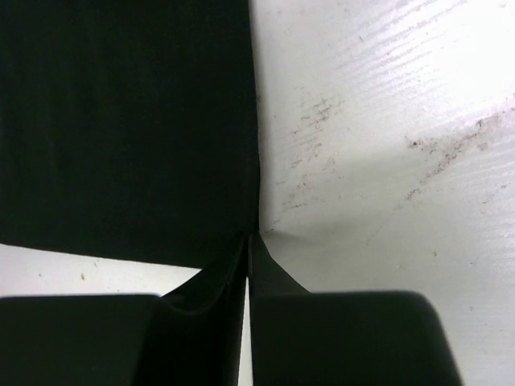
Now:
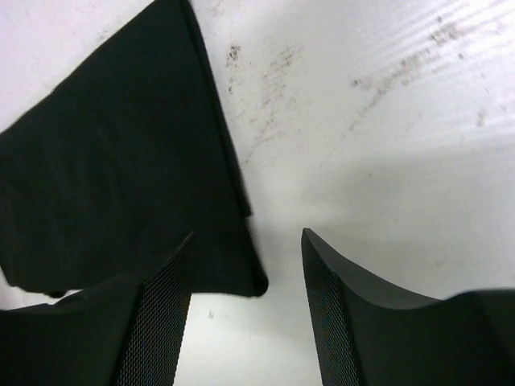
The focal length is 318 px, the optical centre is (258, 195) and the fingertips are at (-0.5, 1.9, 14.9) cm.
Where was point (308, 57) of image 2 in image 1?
[350, 112]
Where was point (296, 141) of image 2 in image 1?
[336, 209]
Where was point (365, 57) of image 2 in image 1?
[427, 114]
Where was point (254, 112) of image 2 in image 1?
[281, 174]
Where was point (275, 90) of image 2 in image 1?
[308, 149]
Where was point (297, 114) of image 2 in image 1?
[337, 178]
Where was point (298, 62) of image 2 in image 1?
[338, 117]
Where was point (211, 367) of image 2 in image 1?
out of view
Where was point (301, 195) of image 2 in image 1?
[343, 272]
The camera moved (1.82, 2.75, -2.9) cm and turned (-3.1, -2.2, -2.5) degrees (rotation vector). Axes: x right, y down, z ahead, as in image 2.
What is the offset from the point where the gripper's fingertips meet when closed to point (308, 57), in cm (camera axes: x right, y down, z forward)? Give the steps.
Same point in image 1: (350, 112)
Lens distortion: small
With the camera's turn undone = (350, 112) rotated by (3.1, 2.2, 2.5) degrees = (369, 97)
Shift in x = 369 − 308 = 61 px
Pixels from centre = 369 − 258 = 111 px
Depth = (focal length × move right − pixels from centre × move ahead) ÷ shift = (318 × 1.82 − 111 × (-2.9)) ÷ 61 = (578.76 − (-321.9)) ÷ 61 = 900.66 ÷ 61 = 14.8 cm
Right of the camera = (x − centre x) × depth ÷ focal length = (308 − 258) × 14.8 ÷ 318 = 2.3 cm
Down from the camera = (y − centre y) × depth ÷ focal length = (57 − 195) × 14.8 ÷ 318 = -6.4 cm
From the fingertips = (right, down, depth) − fingertips = (2.3, -6.4, 14.8) − (-0.5, 1.9, 14.9) = (2.8, -8.3, -0.1) cm
If I closed now, would that point be between the fingertips? no
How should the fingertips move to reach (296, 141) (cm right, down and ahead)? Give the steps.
Same point in image 1: (336, 209)
Lens distortion: small
With the camera's turn undone = (336, 209) rotated by (3.1, 2.2, 2.5) degrees = (349, 196)
Shift in y = 196 − 141 = 55 px
Pixels from centre = 196 − 195 = 1 px
Depth = (focal length × move down − pixels from centre × move ahead) ÷ shift = (318 × 2.75 − 1 × (-2.9)) ÷ 55 = (874.5 − (-2.9)) ÷ 55 = 877.4 ÷ 55 = 16.0 cm
Right of the camera = (x − centre x) × depth ÷ focal length = (296 − 258) × 16.0 ÷ 318 = 1.9 cm
Down from the camera = (y − centre y) × depth ÷ focal length = (141 − 195) × 16.0 ÷ 318 = -2.7 cm
From the fingertips = (right, down, depth) − fingertips = (1.9, -2.7, 16.0) − (-0.5, 1.9, 14.9) = (2.4, -4.6, 1.1) cm
If I closed now, would that point be between the fingertips? no
